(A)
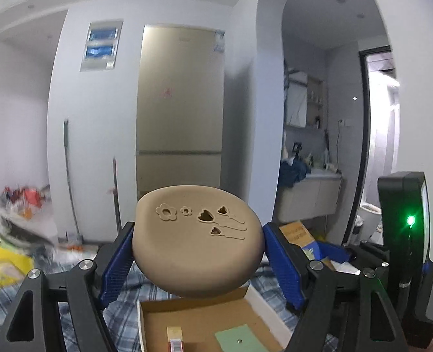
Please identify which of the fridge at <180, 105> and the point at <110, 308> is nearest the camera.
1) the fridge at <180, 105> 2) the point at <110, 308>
2)
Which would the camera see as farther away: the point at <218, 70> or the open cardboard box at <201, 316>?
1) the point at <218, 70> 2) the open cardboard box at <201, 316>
1)
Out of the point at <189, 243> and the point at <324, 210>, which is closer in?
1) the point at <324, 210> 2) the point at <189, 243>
2)
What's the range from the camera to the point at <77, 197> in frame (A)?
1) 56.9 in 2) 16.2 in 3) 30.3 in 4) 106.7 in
1)
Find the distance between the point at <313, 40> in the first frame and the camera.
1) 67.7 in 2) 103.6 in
1)
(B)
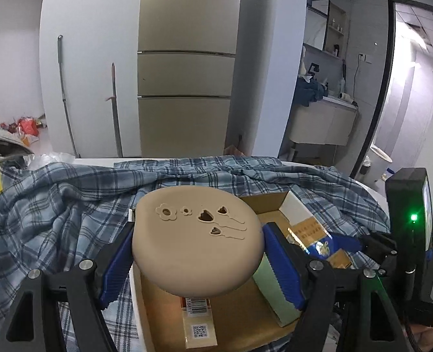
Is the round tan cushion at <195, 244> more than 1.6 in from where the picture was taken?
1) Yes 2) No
1)
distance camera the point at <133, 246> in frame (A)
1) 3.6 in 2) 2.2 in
1)
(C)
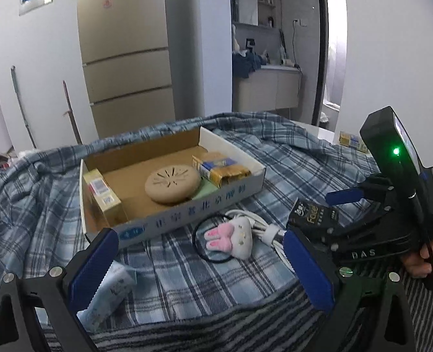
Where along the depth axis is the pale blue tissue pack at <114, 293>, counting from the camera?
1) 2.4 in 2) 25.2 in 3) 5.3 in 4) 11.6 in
3)
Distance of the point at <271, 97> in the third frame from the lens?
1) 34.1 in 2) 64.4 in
2)
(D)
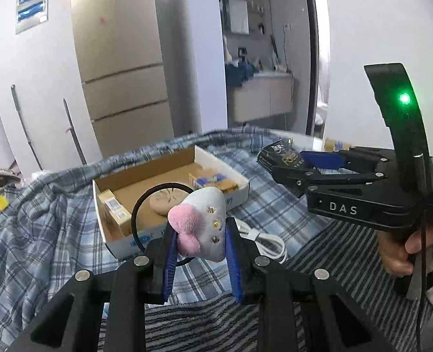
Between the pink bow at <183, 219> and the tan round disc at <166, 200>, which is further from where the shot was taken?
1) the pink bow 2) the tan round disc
2)
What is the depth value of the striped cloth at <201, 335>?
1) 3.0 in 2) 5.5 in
2)
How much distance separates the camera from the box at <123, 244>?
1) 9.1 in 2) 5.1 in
1)
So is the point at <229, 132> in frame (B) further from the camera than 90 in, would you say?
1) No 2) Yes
1)
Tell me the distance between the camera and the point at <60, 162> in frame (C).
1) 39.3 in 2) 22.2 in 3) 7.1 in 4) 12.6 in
4)
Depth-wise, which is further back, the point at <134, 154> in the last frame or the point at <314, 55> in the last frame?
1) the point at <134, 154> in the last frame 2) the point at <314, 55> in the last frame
2)
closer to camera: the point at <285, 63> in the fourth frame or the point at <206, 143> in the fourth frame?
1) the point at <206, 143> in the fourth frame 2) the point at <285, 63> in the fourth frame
1)
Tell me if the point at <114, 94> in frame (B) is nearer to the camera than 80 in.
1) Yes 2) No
1)
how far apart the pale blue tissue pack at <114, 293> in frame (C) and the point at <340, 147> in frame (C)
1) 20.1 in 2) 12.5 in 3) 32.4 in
1)
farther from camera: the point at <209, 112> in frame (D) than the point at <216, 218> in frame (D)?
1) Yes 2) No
1)
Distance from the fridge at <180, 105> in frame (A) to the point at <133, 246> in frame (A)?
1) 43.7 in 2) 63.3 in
1)
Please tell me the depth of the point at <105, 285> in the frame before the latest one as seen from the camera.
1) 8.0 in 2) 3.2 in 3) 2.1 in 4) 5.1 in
4)
